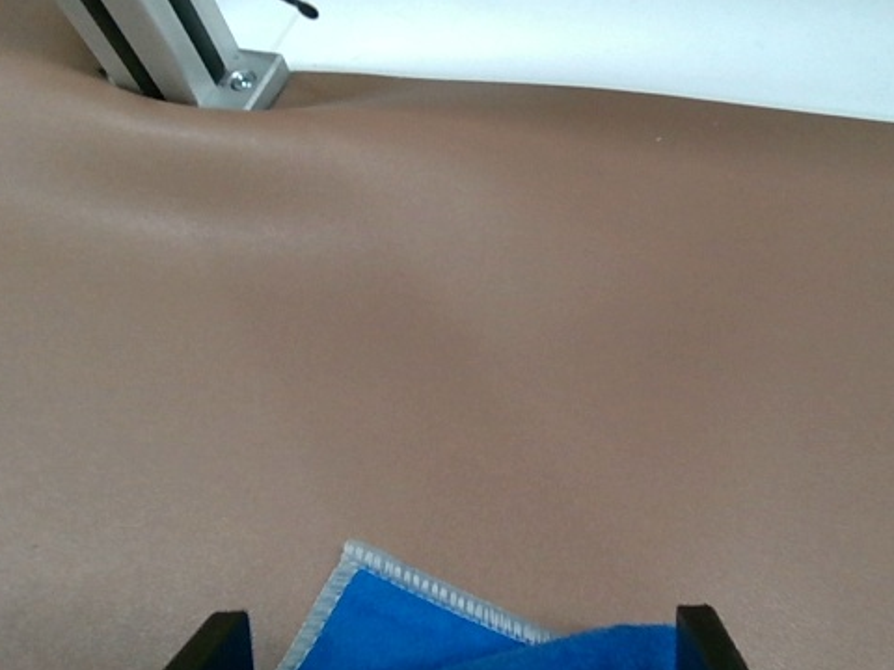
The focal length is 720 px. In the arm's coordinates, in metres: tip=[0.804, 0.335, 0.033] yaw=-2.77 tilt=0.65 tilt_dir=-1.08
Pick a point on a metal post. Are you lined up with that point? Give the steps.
Metal post: at (138, 0)
Going straight down, the gripper lands at: (484, 639)
Error right in the picture ≈ -0.118 m
Error up in the picture ≈ 0.209 m
Picture right, in the arm's axes = (cos(yaw), sin(yaw)) = (cos(-2.77), sin(-2.77)) = (-0.932, -0.363)
Picture up, in the arm's axes = (-sin(yaw), cos(yaw)) = (0.363, -0.932)
Move = error right × picture right + error up × picture up = -0.118 × (-0.932, -0.363) + 0.209 × (0.363, -0.932) = (0.186, -0.152) m
New position = tip + move = (0.804, 0.335) + (0.186, -0.152) = (0.990, 0.183) m
Distance to move = √(0.186² + (-0.152)²) = 0.240 m
Lined up (within 0.02 m)? 0.240 ≥ 0.02, so no
